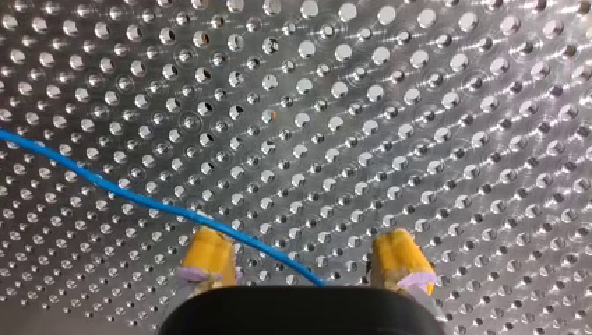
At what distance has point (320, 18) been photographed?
0.222 meters

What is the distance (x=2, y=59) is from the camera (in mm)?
264

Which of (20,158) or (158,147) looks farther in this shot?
(20,158)

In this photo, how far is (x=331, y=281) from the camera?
0.977 ft

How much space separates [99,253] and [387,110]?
0.784ft

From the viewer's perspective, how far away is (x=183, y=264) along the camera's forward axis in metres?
0.115

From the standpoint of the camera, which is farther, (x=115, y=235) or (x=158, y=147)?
(x=115, y=235)

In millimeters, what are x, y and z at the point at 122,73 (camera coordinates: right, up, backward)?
(-106, 64, -255)

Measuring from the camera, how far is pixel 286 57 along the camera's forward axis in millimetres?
234

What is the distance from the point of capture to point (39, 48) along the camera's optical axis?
0.842ft

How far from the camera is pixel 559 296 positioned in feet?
0.888

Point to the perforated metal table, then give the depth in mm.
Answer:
(419, 105), 233 mm

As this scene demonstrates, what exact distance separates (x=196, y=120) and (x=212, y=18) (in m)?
0.062

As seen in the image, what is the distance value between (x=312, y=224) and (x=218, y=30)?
0.133 metres

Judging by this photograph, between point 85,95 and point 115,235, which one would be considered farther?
point 115,235

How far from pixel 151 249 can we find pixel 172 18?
0.165m

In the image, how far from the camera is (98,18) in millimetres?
243

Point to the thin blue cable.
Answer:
(140, 200)

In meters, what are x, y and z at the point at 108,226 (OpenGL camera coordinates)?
(-0.141, -0.035, -0.313)
